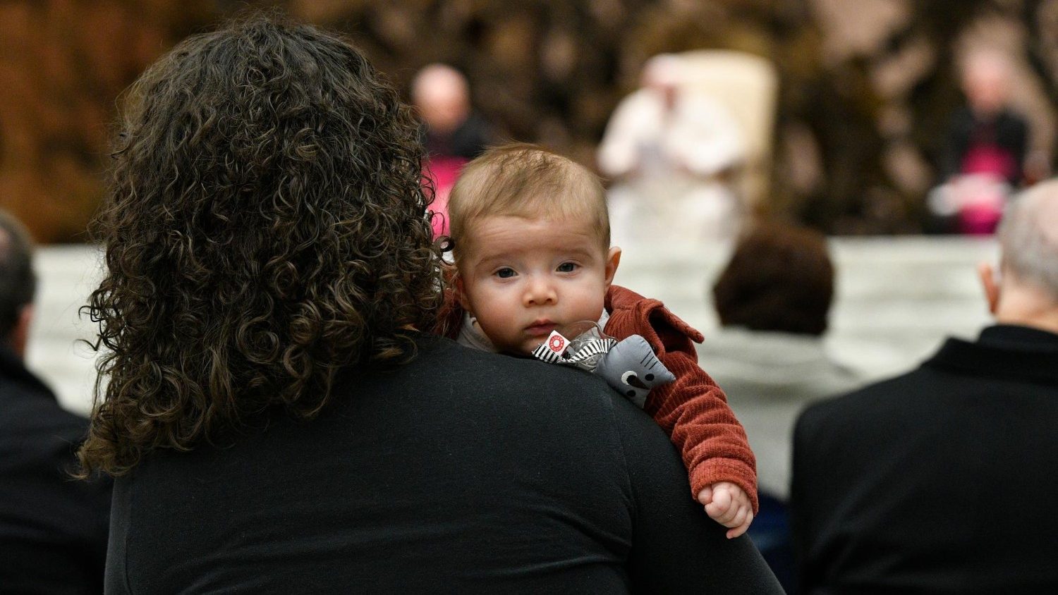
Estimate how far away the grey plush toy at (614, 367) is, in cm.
346.7
